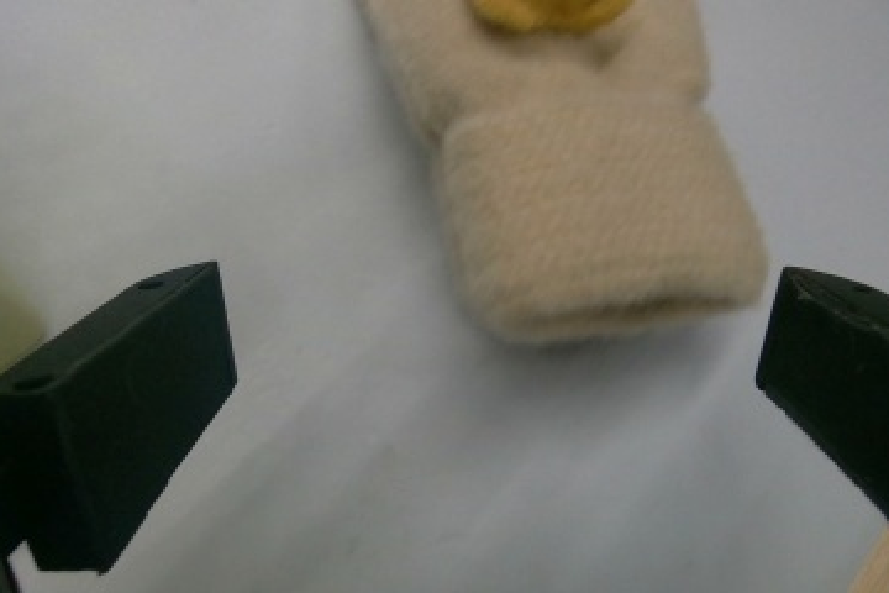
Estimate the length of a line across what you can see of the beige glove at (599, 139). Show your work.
Real size ≈ 7.1 cm
Opposite edges: (440, 184), (699, 111)
Size in pixels = √((699 - 440)² + (184 - 111)²) = 269 px
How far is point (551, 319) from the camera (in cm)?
11.7
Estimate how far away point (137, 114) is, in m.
0.162
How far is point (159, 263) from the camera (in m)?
0.143
